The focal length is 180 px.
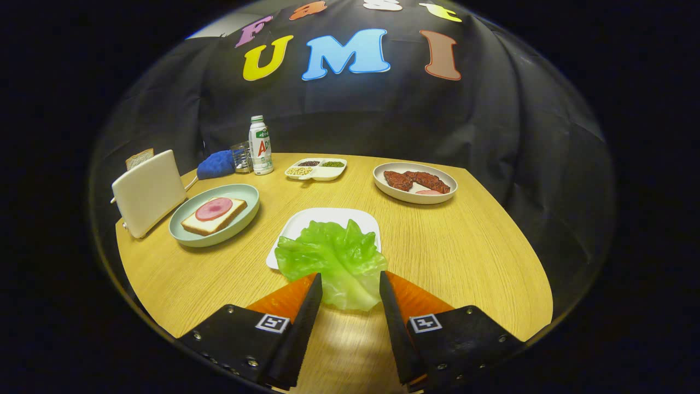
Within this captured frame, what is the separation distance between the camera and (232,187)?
1.128ft

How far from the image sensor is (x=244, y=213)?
288mm

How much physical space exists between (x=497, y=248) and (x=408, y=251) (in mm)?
163

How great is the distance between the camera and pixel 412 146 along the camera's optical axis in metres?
0.62

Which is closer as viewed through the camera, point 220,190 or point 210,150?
point 220,190

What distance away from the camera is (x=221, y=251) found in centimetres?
19.9

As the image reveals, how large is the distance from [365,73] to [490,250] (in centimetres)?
70.2

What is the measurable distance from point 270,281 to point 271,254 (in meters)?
0.05

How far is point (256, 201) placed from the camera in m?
0.28

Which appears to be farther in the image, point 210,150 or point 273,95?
point 210,150

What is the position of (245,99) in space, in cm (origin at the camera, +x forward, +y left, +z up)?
(62.0, 55.1, 60.1)

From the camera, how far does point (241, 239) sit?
23.0 centimetres

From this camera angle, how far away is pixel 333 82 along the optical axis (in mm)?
521

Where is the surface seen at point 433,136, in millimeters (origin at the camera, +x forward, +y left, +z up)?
(575, -291, 287)

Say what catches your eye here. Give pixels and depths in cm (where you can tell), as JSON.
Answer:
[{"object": "white bottle", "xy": [261, 145], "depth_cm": 44.9}, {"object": "cream toaster", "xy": [149, 191]}, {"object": "white square tray", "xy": [306, 221]}, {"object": "crinkled green lettuce leaf", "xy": [333, 254], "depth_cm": 16.8}, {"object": "blue cloth", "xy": [215, 164], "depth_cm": 46.3}, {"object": "wooden table", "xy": [465, 257], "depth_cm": 20.8}]

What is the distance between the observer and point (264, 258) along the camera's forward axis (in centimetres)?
20.3

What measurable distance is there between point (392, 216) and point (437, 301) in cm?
22.8

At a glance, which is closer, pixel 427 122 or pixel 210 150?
pixel 427 122
